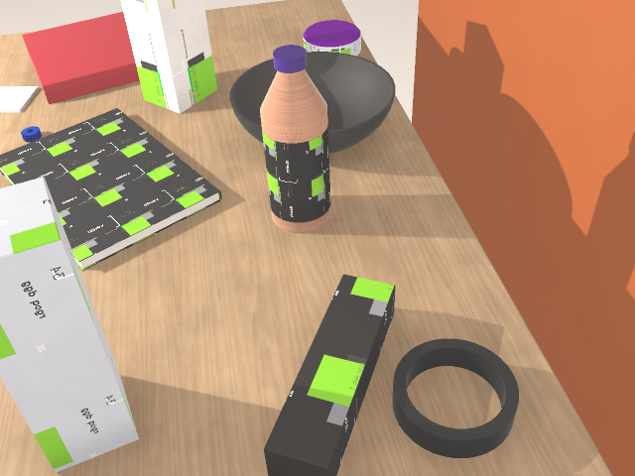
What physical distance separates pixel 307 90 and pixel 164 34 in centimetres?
29.8

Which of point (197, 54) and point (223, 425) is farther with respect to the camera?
point (197, 54)

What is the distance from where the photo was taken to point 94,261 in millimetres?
679

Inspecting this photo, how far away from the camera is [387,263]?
663 mm

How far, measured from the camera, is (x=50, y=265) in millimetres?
393

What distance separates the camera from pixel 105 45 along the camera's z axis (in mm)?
1000

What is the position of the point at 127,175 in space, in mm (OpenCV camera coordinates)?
(-219, -73, 772)

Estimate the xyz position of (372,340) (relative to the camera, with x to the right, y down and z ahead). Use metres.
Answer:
(0.044, 0.083, 0.541)

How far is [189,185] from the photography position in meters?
0.751

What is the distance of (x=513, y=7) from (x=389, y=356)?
0.525 meters

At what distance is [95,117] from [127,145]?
89mm

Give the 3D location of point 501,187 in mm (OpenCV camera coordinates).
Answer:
(271, -74, 993)

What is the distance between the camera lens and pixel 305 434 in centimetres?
47.8

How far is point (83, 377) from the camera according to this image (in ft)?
1.505

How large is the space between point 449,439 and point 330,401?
0.296ft

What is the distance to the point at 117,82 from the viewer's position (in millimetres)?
958

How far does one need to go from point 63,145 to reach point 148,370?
37.8 centimetres

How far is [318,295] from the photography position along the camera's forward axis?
0.635m

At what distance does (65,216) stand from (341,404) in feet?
1.287
